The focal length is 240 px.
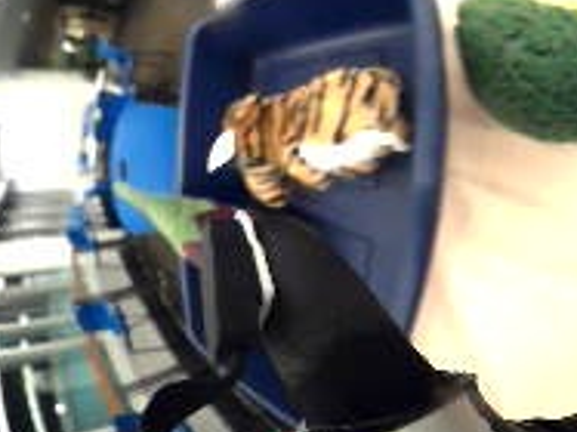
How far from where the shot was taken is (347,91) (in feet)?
0.496

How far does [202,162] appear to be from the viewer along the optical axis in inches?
10.63

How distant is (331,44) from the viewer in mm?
216

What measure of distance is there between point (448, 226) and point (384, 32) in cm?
18.7

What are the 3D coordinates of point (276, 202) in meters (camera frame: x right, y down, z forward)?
(-0.012, -0.014, 0.249)

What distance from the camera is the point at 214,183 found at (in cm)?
28.8

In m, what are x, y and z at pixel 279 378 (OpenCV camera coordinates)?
(-0.004, 0.179, 0.242)

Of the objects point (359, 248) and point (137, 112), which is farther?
point (137, 112)

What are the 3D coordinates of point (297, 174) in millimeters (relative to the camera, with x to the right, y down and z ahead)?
(8, -32, 184)

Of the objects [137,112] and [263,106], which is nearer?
[263,106]

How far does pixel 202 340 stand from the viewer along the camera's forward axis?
28.5cm

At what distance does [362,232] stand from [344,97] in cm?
13.4

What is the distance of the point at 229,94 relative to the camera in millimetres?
271

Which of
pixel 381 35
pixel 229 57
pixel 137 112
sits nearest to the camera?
pixel 381 35

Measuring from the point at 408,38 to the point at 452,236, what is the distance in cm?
17.8

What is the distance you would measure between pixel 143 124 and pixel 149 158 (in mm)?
127

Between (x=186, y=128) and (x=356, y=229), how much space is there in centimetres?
21.6

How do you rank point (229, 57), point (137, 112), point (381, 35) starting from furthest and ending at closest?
1. point (137, 112)
2. point (229, 57)
3. point (381, 35)

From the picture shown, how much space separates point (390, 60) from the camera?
0.613 ft

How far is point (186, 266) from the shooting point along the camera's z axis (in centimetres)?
28.4

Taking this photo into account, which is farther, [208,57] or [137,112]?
[137,112]

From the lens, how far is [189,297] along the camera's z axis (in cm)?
29.4

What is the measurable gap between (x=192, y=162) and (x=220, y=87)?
101 millimetres
